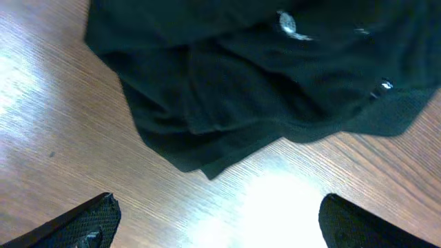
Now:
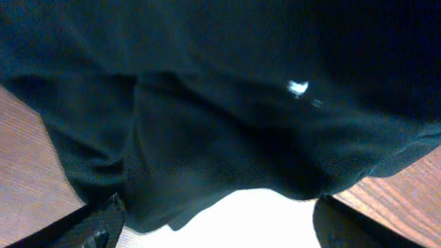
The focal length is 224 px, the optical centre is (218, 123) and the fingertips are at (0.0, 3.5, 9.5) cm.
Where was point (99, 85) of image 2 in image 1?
[162, 55]
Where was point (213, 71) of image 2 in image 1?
[241, 27]
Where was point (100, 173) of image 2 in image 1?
[159, 124]
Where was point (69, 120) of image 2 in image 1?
[141, 80]
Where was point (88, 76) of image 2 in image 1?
[156, 48]
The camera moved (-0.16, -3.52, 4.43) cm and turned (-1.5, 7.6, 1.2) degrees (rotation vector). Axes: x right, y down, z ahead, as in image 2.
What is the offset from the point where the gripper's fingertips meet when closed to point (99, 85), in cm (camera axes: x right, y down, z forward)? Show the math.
Match in image 1: (162, 55)
Lens distortion: small
With the camera's turn undone = (162, 55) rotated by (1.5, -7.6, -1.2) degrees = (127, 47)
Shift in y = 47 - 85 = -38 px
Pixels from centre = 47 - 123 = -76 px
Depth = (focal length * move down - pixels from centre * move ahead) / shift = (224 * (-3.52) - (-76) * 4.43) / (-38) = (-788.48 - (-336.68)) / (-38) = -451.8 / (-38) = 11.9 cm
Right of the camera = (x - centre x) * depth / focal length = (99 - 218) * 11.9 / 224 = -6.3 cm
Down from the camera = (y - centre y) * depth / focal length = (85 - 123) * 11.9 / 224 = -2.0 cm
From the fingertips = (right, down, depth) - fingertips = (-6.3, -2.0, 11.9) - (0.0, 3.5, 9.5) = (-6.3, -5.5, 2.4) cm
Between the fingers? no
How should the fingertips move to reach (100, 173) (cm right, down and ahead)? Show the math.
Match in image 1: (159, 124)
Lens distortion: small
With the camera's turn undone = (159, 124) rotated by (1.5, -7.6, -1.2) degrees = (126, 120)
Shift in y = 120 - 173 = -53 px
Pixels from centre = 120 - 123 = -3 px
Depth = (focal length * move down - pixels from centre * move ahead) / shift = (224 * (-3.52) - (-3) * 4.43) / (-53) = (-788.48 - (-13.29)) / (-53) = -775.19 / (-53) = 14.6 cm
Right of the camera = (x - centre x) * depth / focal length = (100 - 218) * 14.6 / 224 = -7.7 cm
Down from the camera = (y - centre y) * depth / focal length = (173 - 123) * 14.6 / 224 = 3.3 cm
From the fingertips = (right, down, depth) - fingertips = (-7.7, 3.3, 14.6) - (0.0, 3.5, 9.5) = (-7.7, -0.2, 5.1) cm
Between the fingers? no
